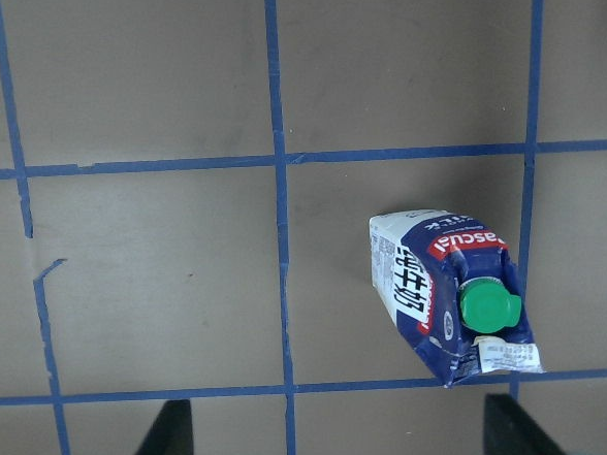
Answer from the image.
### I'm wondering how far the point at x=295, y=249 is from the point at x=436, y=66. (in cm)
21.3cm

### I'm wondering how far the point at x=275, y=387 is from the point at x=92, y=389. (in cm)
19.1cm

### I'm wondering how far the point at x=503, y=427 is from the point at x=382, y=394. (in cm)
39.5cm

### Identify whichever of the point at x=436, y=66 and the point at x=503, y=427 lies farther from the camera.
the point at x=436, y=66

### Is the gap between the camera and the point at x=295, y=249 smaller than 77cm? Reply YES or NO.
YES

### camera to the point at x=275, y=387 distance pls
(in cm)
50.0cm

### What's the depth to the point at x=92, y=389 (cm)?
49.6cm

